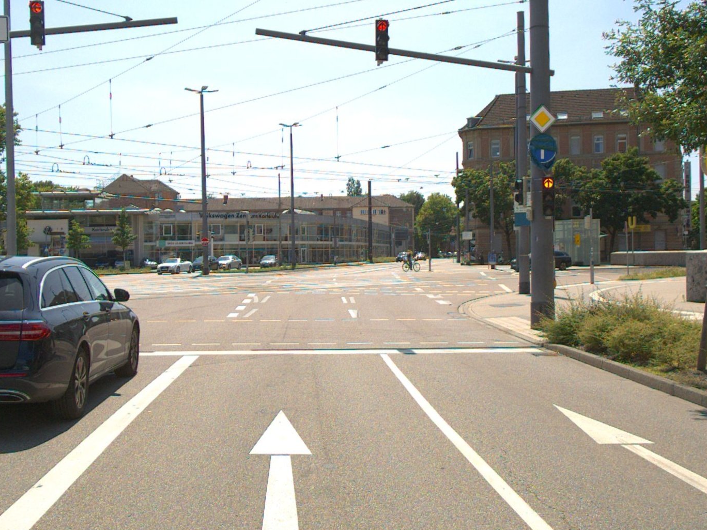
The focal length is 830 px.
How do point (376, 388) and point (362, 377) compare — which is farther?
point (362, 377)

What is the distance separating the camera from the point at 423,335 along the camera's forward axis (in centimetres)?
1703

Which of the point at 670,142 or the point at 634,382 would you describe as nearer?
the point at 670,142

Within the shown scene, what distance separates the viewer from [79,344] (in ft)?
24.3

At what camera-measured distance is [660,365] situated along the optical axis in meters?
11.5

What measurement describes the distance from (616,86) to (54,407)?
27.0ft

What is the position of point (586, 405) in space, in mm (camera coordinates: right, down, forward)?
(2501, 1437, 9071)

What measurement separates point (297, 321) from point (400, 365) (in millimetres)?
8665

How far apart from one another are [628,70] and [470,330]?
8.69 metres

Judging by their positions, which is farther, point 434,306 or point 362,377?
point 434,306

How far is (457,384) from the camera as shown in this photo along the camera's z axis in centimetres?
1048

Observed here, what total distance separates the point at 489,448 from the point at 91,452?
10.5ft

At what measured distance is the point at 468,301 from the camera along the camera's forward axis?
1140 inches

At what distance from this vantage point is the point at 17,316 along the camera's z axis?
6835mm

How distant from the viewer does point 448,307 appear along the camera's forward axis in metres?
26.6

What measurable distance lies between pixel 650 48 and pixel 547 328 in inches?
223

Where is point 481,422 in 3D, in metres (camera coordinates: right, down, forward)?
(1.21, 1.43, 7.98)

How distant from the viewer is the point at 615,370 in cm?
1170

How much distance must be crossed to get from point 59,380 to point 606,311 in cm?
1037

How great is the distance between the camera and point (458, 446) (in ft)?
22.6

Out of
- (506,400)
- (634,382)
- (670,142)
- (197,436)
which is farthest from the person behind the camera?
(634,382)

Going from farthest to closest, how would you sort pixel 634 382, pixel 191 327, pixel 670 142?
1. pixel 191 327
2. pixel 634 382
3. pixel 670 142

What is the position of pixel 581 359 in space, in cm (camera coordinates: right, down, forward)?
(354, 139, 1310)
